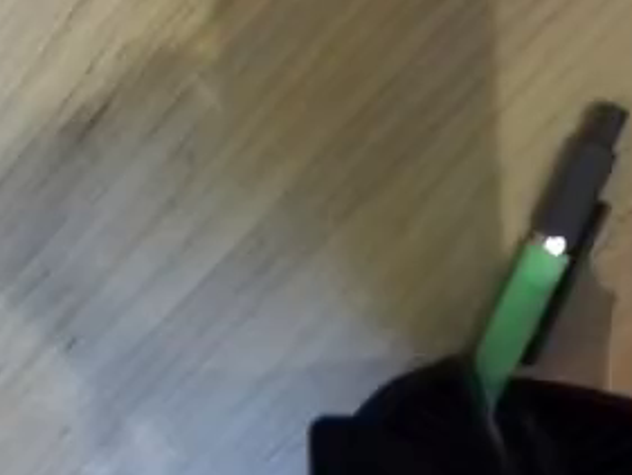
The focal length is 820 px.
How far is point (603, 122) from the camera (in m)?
0.185
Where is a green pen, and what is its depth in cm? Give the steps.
Location: (531, 280)
Endpoints: (519, 247), (570, 269)
Size in pixels = √((570 - 519)² + (269 - 247)²) = 56 px
True size ≈ 1.3 cm
Depth = focal length × true size / size in pixels = 820 × 1.3 / 56 = 19.0 cm
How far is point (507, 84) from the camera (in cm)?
18.0
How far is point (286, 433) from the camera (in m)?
0.205
